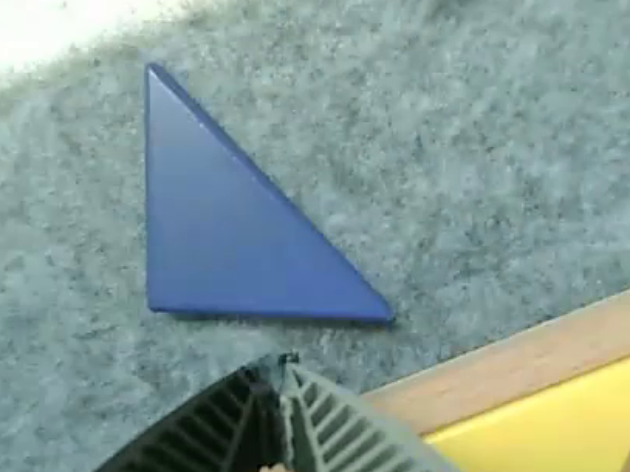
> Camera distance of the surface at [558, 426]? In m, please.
About 0.133 meters.
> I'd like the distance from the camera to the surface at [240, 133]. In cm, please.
Its depth is about 14.1 centimeters.
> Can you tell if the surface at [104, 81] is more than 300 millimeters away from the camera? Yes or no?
no
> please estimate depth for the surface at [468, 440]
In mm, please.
About 134 millimeters from the camera.
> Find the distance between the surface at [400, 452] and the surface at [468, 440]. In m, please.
They're about 0.040 meters apart.
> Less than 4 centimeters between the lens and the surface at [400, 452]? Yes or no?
no
